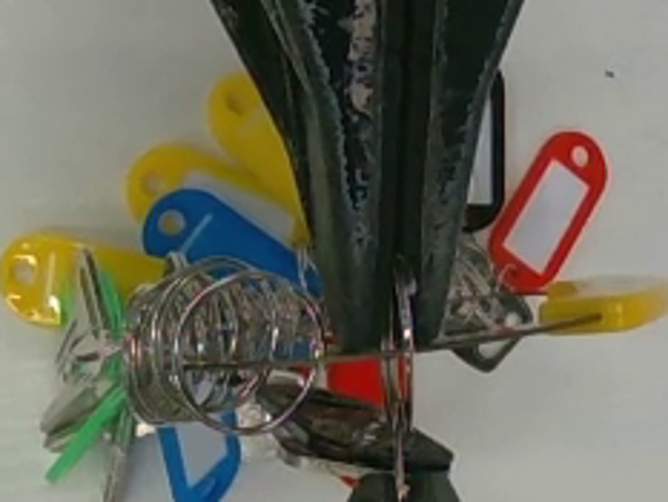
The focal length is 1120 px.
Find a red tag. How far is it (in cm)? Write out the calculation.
Location: (540, 228)
Opposite edges: (518, 194), (581, 228)
Apparent size = √((581 - 518)² + (228 - 194)²) = 72 px
Physical size ≈ 2.1 cm
Distance = focal length · physical size / apparent size = 1120 · 2.1 / 72 = 32.7 cm
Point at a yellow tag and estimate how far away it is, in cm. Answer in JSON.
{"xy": [35, 265], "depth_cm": 25.7}
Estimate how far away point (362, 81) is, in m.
0.12
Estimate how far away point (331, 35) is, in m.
0.11
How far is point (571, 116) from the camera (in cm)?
31.0
